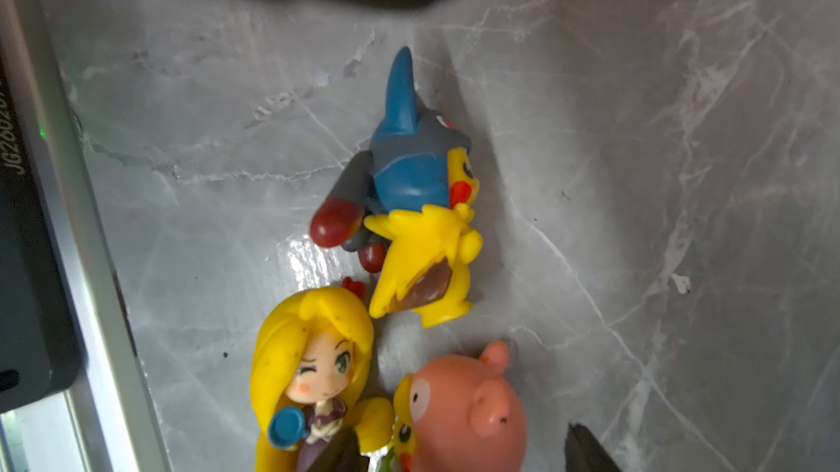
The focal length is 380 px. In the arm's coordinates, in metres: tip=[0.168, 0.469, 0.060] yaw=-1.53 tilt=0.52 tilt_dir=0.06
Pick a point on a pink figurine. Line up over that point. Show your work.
Pink figurine: pixel (461, 409)
Going straight down, the gripper lands at: (457, 435)
Error right in the image ≈ 0.001 m
Error up in the image ≈ 0.005 m
Image right, in the arm's axes = (cos(yaw), sin(yaw)) = (cos(-1.53), sin(-1.53)) = (0.041, -0.999)
Image up, in the arm's axes = (-sin(yaw), cos(yaw)) = (0.999, 0.041)
Move = error right × image right + error up × image up = 0.001 × (0.041, -0.999) + 0.005 × (0.999, 0.041) = (0.005, -0.001) m
New position = tip + move = (0.168, 0.469) + (0.005, -0.001) = (0.173, 0.468) m
Length of the move = √(0.005² + (-0.001)²) = 0.005 m
Already lined up (within 0.02 m)? 0.005 < 0.02, so yes
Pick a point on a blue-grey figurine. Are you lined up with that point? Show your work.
Blue-grey figurine: pixel (413, 163)
Going straight down, the gripper lands at: (457, 435)
Error right in the image ≈ -0.011 m
Error up in the image ≈ 0.067 m
Image right, in the arm's axes = (cos(yaw), sin(yaw)) = (cos(-1.53), sin(-1.53)) = (0.041, -0.999)
Image up, in the arm's axes = (-sin(yaw), cos(yaw)) = (0.999, 0.041)
Move = error right × image right + error up × image up = -0.011 × (0.041, -0.999) + 0.067 × (0.999, 0.041) = (0.066, 0.014) m
New position = tip + move = (0.168, 0.469) + (0.066, 0.014) = (0.234, 0.483) m
Length of the move = √(0.066² + 0.014²) = 0.067 m
Lined up (within 0.02 m)? 0.067 ≥ 0.02, so no
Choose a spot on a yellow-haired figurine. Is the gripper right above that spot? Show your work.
Yellow-haired figurine: pixel (308, 369)
Going straight down, the gripper lands at: (457, 435)
Error right in the image ≈ -0.043 m
Error up in the image ≈ 0.013 m
Image right, in the arm's axes = (cos(yaw), sin(yaw)) = (cos(-1.53), sin(-1.53)) = (0.041, -0.999)
Image up, in the arm's axes = (-sin(yaw), cos(yaw)) = (0.999, 0.041)
Move = error right × image right + error up × image up = -0.043 × (0.041, -0.999) + 0.013 × (0.999, 0.041) = (0.011, 0.043) m
New position = tip + move = (0.168, 0.469) + (0.011, 0.043) = (0.179, 0.512) m
Length of the move = √(0.011² + 0.043²) = 0.044 m
Lined up (within 0.02 m)? 0.044 ≥ 0.02, so no
